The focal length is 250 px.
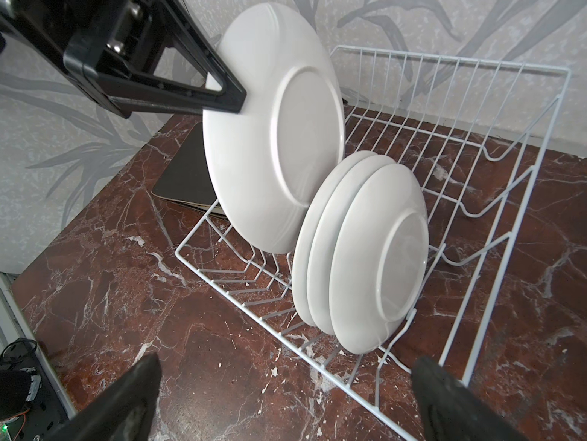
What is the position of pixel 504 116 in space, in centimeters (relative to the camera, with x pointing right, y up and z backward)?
(36.4, 17.0, -45.9)

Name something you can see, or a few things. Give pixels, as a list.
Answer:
- dish rack [508,213]

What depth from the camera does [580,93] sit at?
389 mm

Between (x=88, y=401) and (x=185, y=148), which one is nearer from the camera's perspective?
(x=88, y=401)

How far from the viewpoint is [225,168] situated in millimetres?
174

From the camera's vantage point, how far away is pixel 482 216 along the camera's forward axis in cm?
39.2

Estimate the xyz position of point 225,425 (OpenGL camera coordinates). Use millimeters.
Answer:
(-88, -248, -324)

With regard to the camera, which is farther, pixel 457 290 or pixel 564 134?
pixel 564 134

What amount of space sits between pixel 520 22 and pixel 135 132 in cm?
82.5

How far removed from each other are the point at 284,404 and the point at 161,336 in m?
0.22

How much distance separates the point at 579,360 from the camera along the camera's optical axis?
295mm

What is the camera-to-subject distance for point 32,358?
0.42 m

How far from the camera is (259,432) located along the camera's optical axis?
31.6cm

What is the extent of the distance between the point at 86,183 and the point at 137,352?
47.9cm

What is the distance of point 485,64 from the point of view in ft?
1.38

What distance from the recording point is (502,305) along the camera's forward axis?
1.094 feet

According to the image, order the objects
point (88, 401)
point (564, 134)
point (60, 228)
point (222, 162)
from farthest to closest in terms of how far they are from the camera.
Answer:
1. point (60, 228)
2. point (564, 134)
3. point (88, 401)
4. point (222, 162)

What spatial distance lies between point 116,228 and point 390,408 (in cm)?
58.9
